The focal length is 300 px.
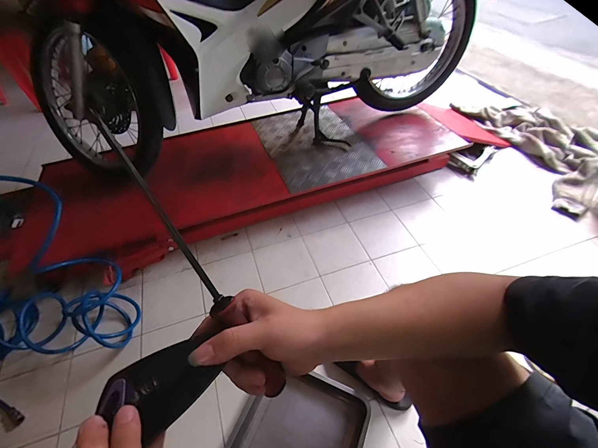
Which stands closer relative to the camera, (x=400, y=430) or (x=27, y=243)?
(x=400, y=430)

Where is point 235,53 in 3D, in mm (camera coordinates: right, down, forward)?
(-207, -555, 979)

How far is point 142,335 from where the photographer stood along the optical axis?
0.922 metres

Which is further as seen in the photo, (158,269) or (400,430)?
(158,269)

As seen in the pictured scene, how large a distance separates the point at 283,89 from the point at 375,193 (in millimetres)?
569

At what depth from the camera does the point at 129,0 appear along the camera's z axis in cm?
75.6

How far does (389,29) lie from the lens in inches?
39.43

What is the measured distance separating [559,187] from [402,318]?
1.459 m

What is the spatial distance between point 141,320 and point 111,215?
1.314ft

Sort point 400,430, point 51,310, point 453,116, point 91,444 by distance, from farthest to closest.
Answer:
point 453,116, point 51,310, point 400,430, point 91,444

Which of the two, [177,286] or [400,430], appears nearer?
[400,430]

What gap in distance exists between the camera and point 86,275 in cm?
105.9

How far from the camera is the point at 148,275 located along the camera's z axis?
41.99 inches

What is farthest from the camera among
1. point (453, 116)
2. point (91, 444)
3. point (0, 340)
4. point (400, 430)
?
point (453, 116)

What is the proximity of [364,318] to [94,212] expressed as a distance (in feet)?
3.694

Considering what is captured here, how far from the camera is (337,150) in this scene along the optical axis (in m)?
1.252

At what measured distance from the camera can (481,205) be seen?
136.5 centimetres

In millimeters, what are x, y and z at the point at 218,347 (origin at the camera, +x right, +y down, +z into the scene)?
(-65, 101, 246)

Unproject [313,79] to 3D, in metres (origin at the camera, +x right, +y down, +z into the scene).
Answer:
(0.053, -0.533, 1.115)

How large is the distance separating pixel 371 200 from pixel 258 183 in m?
0.501

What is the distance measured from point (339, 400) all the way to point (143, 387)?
65.6 cm

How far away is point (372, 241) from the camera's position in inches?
44.32

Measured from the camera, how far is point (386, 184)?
4.228ft
